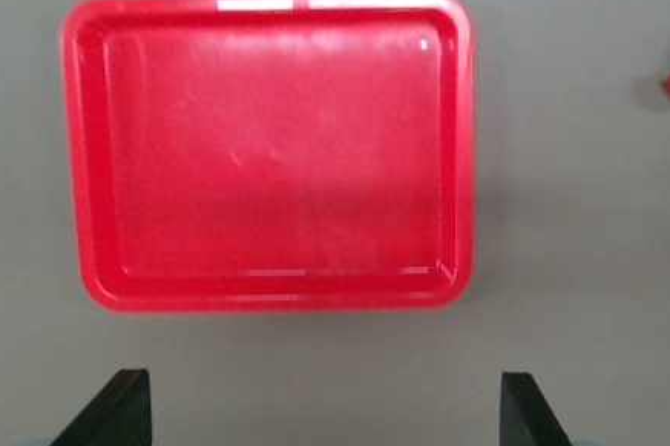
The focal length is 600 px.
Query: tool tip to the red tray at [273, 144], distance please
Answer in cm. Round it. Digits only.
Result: 36
